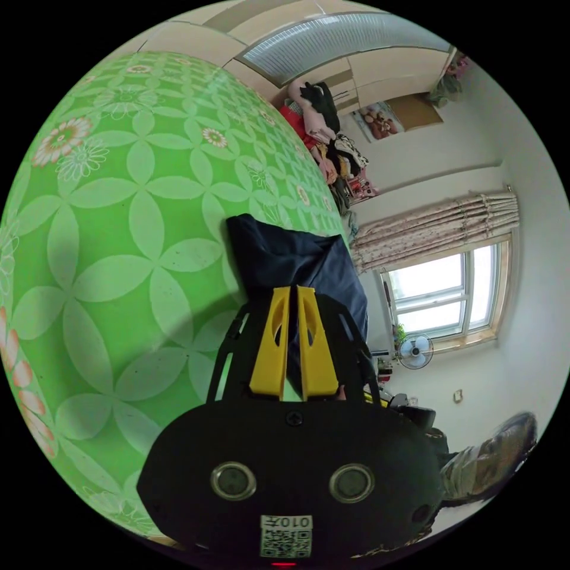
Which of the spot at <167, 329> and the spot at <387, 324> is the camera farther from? The spot at <387, 324> is farther.
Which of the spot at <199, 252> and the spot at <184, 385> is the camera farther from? The spot at <199, 252> is farther.
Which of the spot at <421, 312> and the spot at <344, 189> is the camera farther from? The spot at <421, 312> is farther.
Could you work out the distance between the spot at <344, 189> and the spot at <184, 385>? I'd say 261.8 centimeters.
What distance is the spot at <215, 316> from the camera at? Roughly 19.8 centimeters.
